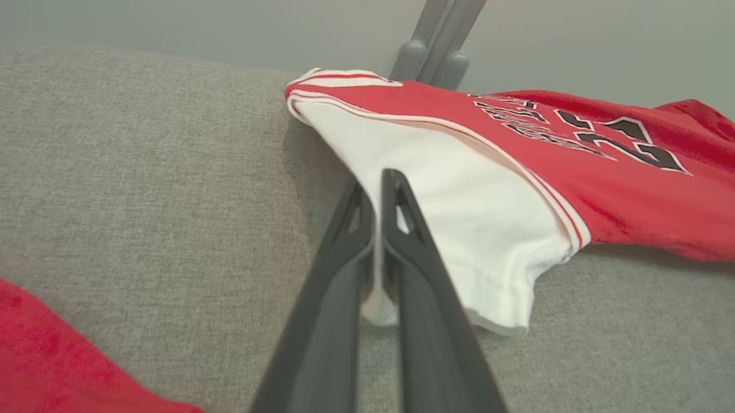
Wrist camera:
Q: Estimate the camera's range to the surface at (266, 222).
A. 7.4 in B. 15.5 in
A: A
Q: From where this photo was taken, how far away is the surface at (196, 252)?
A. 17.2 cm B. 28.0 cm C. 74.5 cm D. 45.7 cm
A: A
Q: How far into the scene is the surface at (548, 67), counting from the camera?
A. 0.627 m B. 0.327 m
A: A
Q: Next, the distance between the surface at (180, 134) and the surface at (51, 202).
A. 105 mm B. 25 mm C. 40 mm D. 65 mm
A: D
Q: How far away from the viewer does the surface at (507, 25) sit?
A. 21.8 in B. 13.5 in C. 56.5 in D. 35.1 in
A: A
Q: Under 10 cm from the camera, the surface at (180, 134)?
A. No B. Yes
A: A
